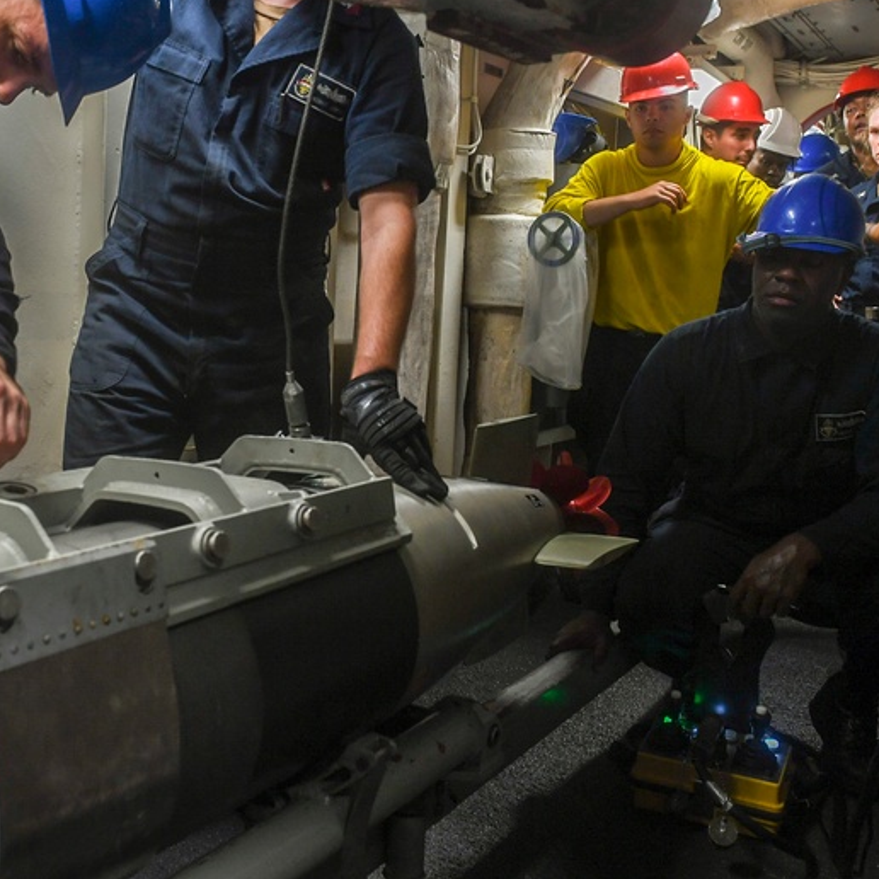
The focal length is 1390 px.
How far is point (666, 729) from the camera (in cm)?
239.7
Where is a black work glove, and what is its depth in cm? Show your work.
Position in the image: (390, 433)
Edges: (353, 379), (436, 499)
Size in pixels = sqrt((436 - 353)^2 + (499 - 379)^2) = 146 px
Physical size ≈ 20.1 cm
Distance from the camera = focal length * physical size / size in pixels = 1390 * 20.1 / 146 = 191.4 cm
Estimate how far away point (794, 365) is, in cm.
263.8
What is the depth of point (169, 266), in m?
2.240
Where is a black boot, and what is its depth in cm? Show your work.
Position in the image: (845, 729)
Edges: (838, 673), (852, 791)
Size in pixels = sqrt((852 - 838)^2 + (791 - 673)^2) = 119 px
Physical size ≈ 20.5 cm
Distance from the camera = focal length * physical size / size in pixels = 1390 * 20.5 / 119 = 239.5 cm
